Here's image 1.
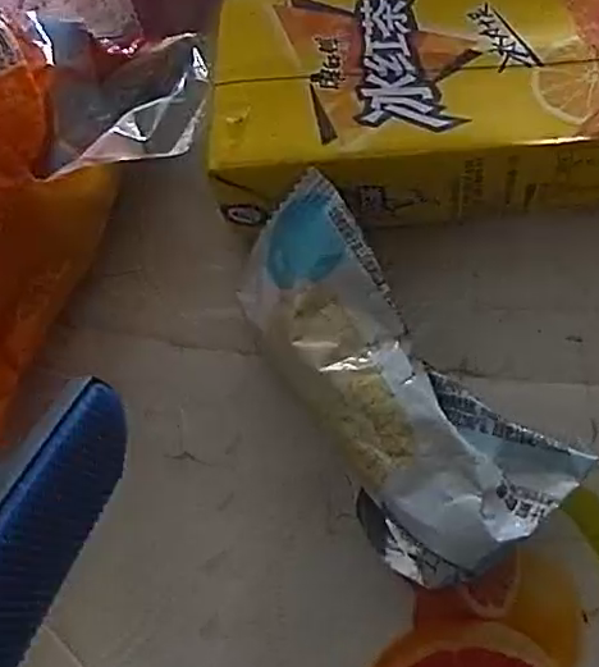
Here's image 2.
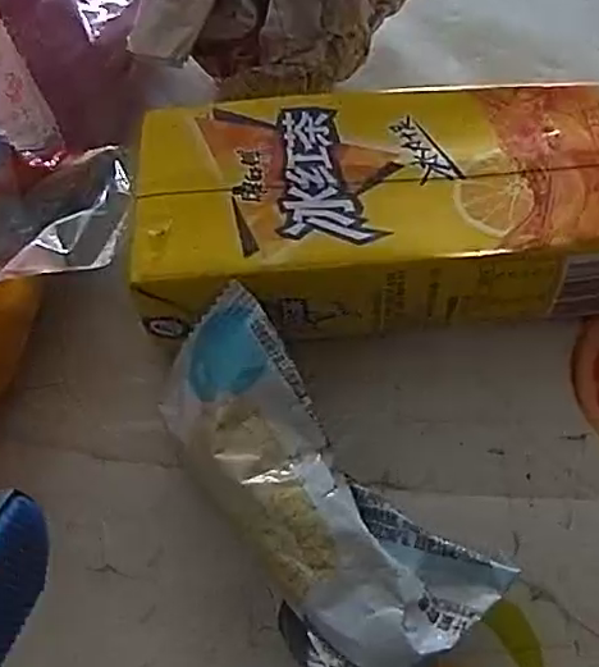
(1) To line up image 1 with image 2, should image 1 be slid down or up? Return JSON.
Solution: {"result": "down"}
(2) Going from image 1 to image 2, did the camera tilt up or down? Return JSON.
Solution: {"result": "up"}
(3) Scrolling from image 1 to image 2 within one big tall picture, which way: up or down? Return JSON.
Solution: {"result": "up"}
